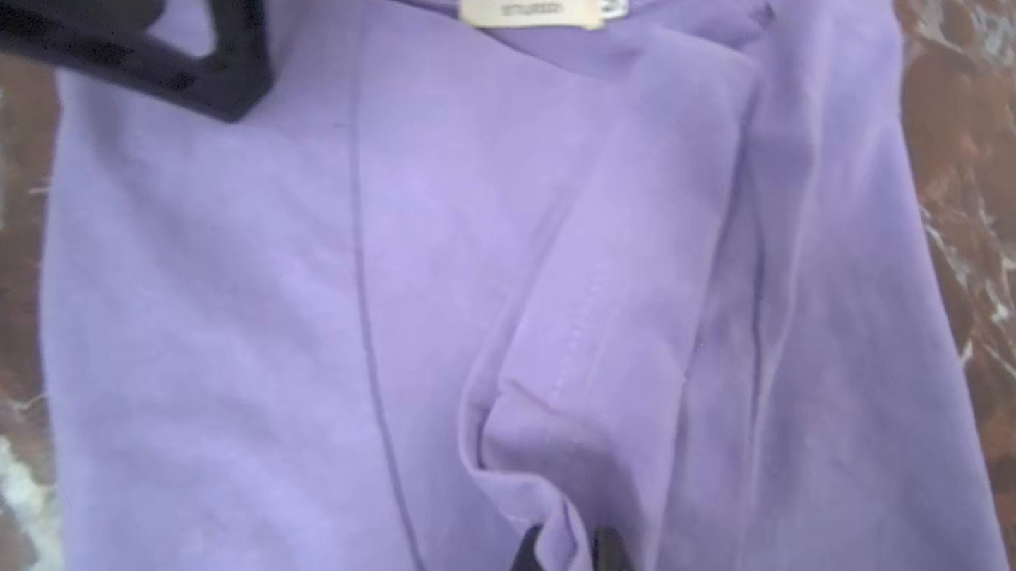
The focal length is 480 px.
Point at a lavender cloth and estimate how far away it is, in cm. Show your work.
Pixel: (535, 275)
Edges: (42, 298), (938, 298)
Size in pixels = 938 - 42 = 896 px
Physical size: about 21.0 cm
Depth = focal length * physical size / size in pixels = 480 * 21.0 / 896 = 11.2 cm
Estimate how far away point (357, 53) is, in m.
0.119
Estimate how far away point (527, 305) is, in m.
0.111
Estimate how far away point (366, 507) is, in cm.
9.5
